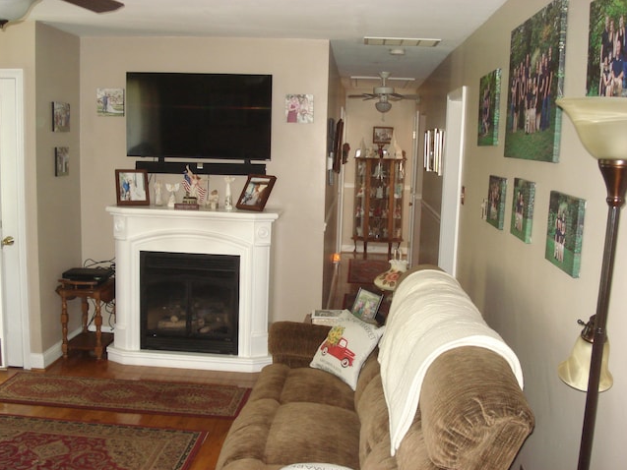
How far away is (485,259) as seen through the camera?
3847 millimetres

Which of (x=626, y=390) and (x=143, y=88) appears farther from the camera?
(x=143, y=88)

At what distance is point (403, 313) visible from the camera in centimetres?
254

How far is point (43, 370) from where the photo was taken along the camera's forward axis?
15.0ft

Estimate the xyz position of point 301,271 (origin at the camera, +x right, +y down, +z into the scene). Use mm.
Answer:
(-94, 295, 5047)

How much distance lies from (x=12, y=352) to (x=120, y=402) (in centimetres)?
112

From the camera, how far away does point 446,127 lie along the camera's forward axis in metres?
5.37

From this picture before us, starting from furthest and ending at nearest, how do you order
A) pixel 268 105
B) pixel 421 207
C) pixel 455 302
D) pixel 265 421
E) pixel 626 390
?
1. pixel 421 207
2. pixel 268 105
3. pixel 265 421
4. pixel 455 302
5. pixel 626 390

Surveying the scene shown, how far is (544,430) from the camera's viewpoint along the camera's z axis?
2618mm

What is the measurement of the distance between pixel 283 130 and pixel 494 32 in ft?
5.88

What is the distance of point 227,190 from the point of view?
4766 mm

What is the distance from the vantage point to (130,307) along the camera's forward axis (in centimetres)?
476

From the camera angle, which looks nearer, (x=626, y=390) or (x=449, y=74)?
(x=626, y=390)

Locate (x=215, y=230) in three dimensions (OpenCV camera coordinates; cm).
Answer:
(-72, -3, 464)

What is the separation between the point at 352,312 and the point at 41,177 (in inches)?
94.8

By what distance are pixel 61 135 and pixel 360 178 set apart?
5.66 metres

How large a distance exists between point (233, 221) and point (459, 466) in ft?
10.6

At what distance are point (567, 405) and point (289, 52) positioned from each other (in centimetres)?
340

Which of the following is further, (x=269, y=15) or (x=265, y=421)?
(x=269, y=15)

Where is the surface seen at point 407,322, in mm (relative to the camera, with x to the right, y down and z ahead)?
(350, 323, 2343)

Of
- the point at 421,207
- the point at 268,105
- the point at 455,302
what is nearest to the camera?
the point at 455,302

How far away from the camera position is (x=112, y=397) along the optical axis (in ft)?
13.6

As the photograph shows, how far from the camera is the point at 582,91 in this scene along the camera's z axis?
87.8 inches
